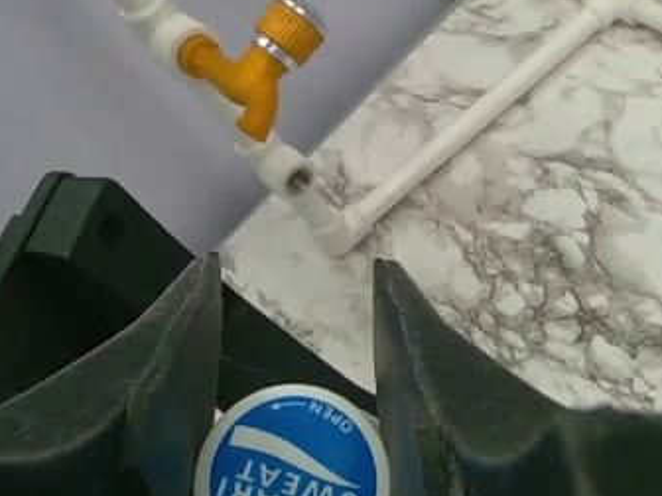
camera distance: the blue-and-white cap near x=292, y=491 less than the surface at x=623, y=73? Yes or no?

yes

